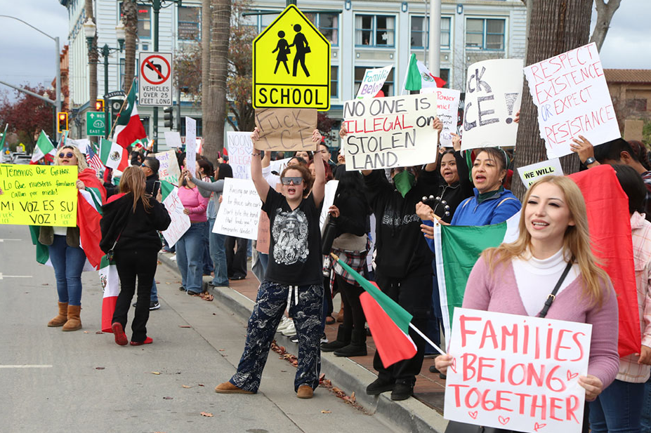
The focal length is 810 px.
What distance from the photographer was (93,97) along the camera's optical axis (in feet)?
133

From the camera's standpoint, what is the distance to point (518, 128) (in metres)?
7.29

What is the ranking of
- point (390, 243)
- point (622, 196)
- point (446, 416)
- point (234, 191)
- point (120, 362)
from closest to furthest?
point (446, 416)
point (622, 196)
point (390, 243)
point (120, 362)
point (234, 191)

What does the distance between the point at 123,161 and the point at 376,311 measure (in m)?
10.5

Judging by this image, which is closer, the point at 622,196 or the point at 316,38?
the point at 622,196

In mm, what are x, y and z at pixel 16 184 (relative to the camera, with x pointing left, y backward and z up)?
(3741, -9831, 383)

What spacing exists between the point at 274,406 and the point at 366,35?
49028mm

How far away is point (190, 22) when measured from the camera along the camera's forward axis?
51090 mm

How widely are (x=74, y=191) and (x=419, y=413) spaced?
215 inches

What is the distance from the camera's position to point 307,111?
7.41 metres

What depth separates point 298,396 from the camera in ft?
22.6

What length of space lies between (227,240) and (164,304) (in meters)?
1.91

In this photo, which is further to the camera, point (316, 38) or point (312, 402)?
point (316, 38)

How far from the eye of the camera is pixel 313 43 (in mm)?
8254

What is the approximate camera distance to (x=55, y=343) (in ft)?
28.4

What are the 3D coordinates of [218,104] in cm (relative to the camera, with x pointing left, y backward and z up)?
(208, -1579, 219)

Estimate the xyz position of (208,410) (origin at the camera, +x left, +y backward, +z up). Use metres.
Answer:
(0.92, -6.36, -1.52)

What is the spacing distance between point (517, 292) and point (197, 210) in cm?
900

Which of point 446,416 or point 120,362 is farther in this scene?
point 120,362

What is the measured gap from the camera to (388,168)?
645 cm

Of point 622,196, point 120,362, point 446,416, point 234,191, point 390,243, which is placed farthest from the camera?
point 234,191

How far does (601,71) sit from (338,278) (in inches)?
137

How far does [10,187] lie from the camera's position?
387 inches
